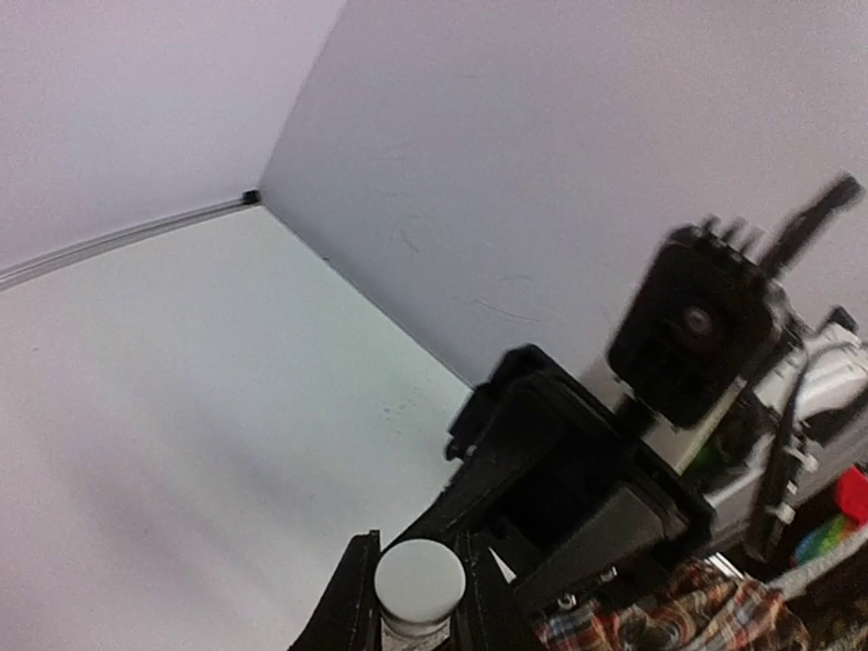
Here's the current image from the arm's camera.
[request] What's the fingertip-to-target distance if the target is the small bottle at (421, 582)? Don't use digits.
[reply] Two centimetres.
